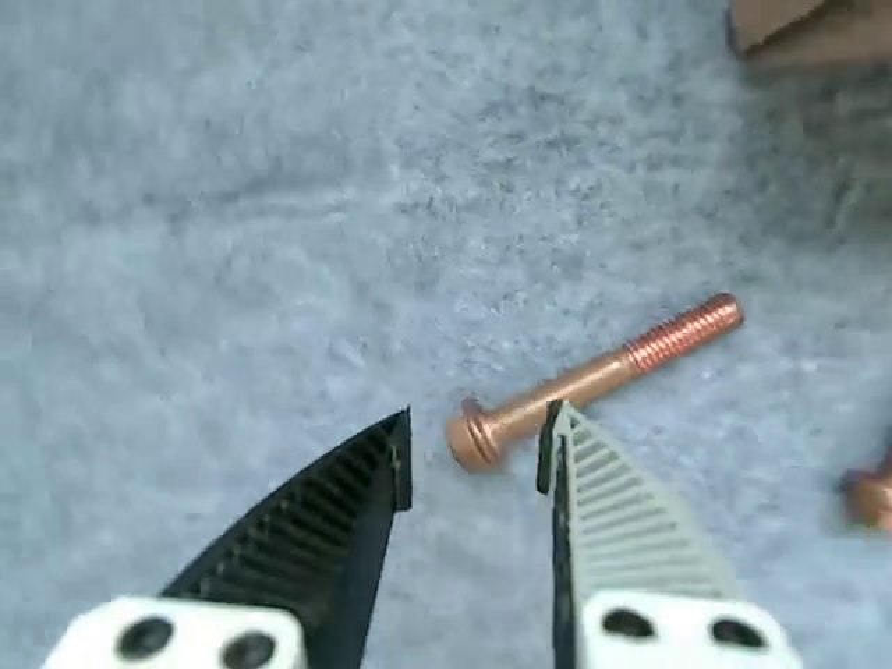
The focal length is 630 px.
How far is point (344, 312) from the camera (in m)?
0.15
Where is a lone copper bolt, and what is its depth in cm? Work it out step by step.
Pixel: (594, 377)
Edges: (452, 450), (723, 293)
Apparent size = √((723 − 452)² + (450 − 293)²) = 313 px
Real size ≈ 7.2 cm
Depth = focal length × real size / apparent size = 630 × 7.2 / 313 = 14.5 cm
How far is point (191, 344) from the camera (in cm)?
15.7
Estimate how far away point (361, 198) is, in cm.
14.4
